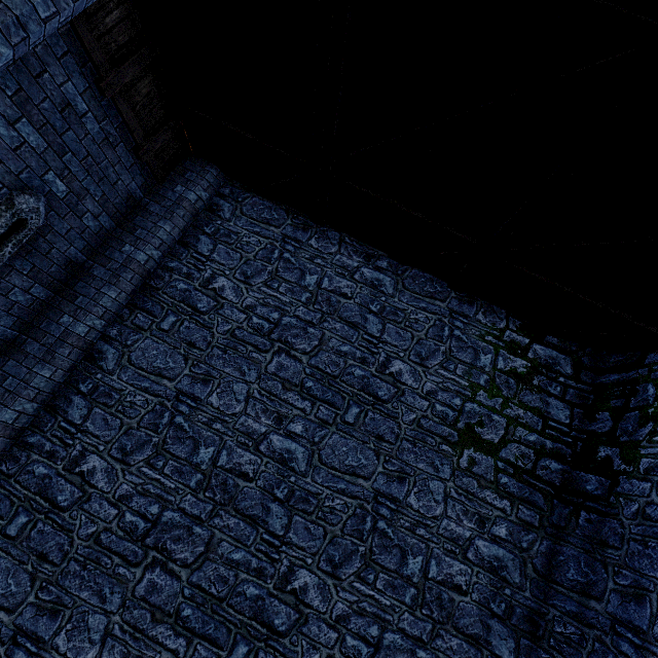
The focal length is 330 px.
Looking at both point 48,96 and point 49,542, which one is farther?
point 49,542

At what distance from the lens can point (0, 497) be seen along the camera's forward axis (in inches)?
183

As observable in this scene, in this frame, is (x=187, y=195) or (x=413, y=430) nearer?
(x=413, y=430)

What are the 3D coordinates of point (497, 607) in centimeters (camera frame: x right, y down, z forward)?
(242, 401, 474)

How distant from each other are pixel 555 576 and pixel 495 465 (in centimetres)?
157

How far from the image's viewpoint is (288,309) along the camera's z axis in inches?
235

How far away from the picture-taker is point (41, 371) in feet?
16.2

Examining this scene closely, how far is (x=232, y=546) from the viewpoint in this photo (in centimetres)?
471

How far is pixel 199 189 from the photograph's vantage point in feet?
20.6

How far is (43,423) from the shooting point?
5.02m

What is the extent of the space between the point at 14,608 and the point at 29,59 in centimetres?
670

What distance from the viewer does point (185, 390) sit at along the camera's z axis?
5.35 meters

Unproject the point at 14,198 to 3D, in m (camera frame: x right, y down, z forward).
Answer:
(-3.92, -1.62, 4.10)

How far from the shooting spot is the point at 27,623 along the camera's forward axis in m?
4.24

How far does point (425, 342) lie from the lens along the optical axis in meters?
5.98

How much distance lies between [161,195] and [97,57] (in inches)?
85.9

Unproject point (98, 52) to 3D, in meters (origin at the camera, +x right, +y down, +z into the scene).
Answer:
(-2.92, -3.49, 4.16)

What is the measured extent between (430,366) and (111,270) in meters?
5.72

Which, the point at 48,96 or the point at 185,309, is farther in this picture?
the point at 185,309

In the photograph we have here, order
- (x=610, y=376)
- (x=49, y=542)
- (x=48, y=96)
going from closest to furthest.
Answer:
(x=48, y=96)
(x=49, y=542)
(x=610, y=376)

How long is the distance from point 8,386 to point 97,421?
128cm

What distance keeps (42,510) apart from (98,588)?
1.34 metres

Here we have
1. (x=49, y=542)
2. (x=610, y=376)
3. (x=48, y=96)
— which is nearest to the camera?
(x=48, y=96)
